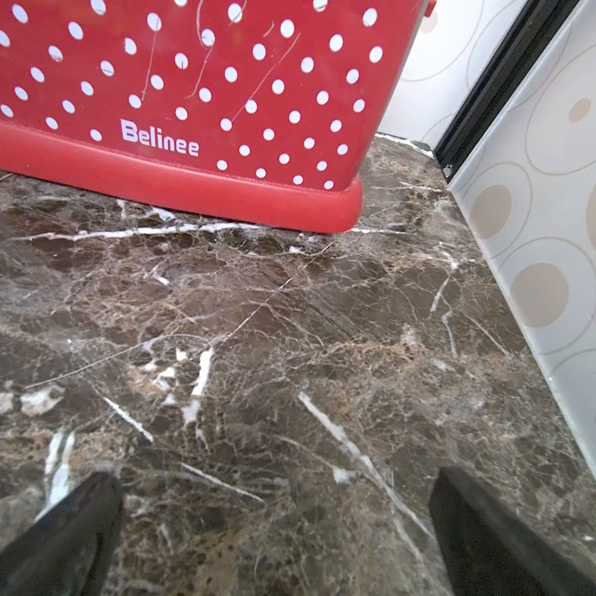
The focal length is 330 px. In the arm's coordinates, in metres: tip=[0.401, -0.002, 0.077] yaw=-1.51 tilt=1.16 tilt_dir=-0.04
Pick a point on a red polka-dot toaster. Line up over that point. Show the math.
Red polka-dot toaster: at (204, 106)
Where the gripper would land: (243, 521)
Error right in the image ≈ -0.047 m
Error up in the image ≈ 0.165 m
Image right, in the arm's axes = (cos(yaw), sin(yaw)) = (cos(-1.51), sin(-1.51)) = (0.061, -0.998)
Image up, in the arm's axes = (-sin(yaw), cos(yaw)) = (0.998, 0.061)
Move = error right * image right + error up * image up = -0.047 * (0.061, -0.998) + 0.165 * (0.998, 0.061) = (0.162, 0.057) m
New position = tip + move = (0.401, -0.002) + (0.162, 0.057) = (0.563, 0.055) m
Distance to move = sqrt(0.162^2 + 0.057^2) = 0.172 m
Lined up before the move (within 0.02 m)? 0.172 >= 0.02, so no
